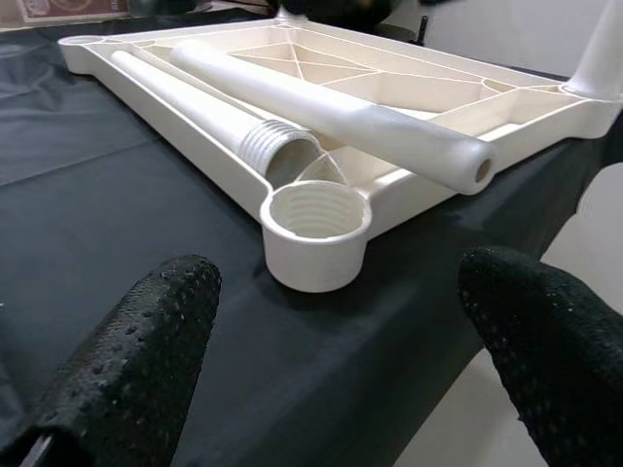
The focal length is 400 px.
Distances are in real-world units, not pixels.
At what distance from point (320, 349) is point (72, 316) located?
0.13 metres

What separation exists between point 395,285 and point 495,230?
4.14 inches

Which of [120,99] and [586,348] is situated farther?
[120,99]

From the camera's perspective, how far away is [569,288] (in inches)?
2.82

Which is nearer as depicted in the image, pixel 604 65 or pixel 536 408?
pixel 536 408

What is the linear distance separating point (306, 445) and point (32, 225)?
0.735 ft

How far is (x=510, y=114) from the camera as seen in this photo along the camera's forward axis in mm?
398

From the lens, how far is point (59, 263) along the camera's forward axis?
23.0 cm

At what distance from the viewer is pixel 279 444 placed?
0.530 feet

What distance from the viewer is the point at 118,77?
0.42 m

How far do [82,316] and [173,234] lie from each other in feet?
0.24

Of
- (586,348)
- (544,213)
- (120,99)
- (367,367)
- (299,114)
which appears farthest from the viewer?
(120,99)

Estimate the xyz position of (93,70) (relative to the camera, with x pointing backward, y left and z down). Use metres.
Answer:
(-0.495, 0.276, -0.206)

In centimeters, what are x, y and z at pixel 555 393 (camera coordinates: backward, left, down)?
(-6.7, -4.2, 2.7)

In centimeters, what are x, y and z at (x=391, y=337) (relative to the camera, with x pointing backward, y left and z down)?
(-20.6, -4.1, 5.4)

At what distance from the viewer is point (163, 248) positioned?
24.2cm

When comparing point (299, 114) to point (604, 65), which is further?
point (604, 65)

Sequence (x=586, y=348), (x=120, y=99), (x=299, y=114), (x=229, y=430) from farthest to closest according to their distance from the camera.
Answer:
(x=120, y=99) → (x=299, y=114) → (x=229, y=430) → (x=586, y=348)

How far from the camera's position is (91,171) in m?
0.31

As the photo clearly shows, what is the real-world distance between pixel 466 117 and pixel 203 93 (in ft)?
0.76

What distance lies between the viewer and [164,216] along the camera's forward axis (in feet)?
0.88

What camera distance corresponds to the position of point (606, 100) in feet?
1.30
